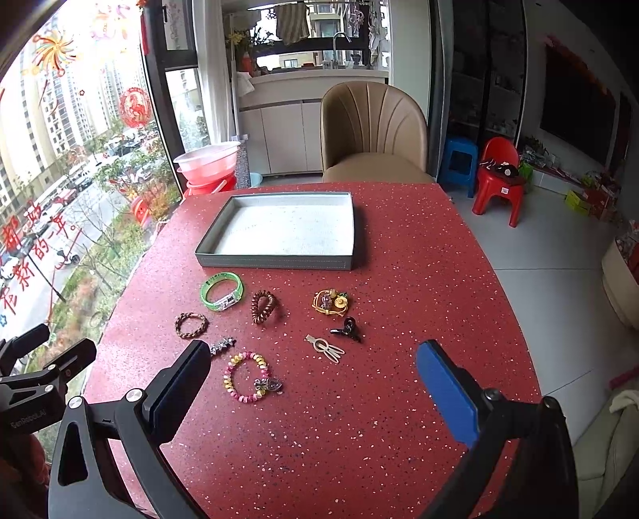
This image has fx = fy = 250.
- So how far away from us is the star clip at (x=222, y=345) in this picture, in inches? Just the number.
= 12.8
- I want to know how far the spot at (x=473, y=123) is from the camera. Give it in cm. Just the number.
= 146.1
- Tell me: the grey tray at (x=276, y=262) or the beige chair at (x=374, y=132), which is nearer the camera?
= grey tray
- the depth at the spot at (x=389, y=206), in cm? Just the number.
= 54.7
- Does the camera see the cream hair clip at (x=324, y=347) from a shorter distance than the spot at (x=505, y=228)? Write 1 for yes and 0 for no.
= 1
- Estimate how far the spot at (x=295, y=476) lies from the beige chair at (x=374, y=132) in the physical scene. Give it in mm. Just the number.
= 1321
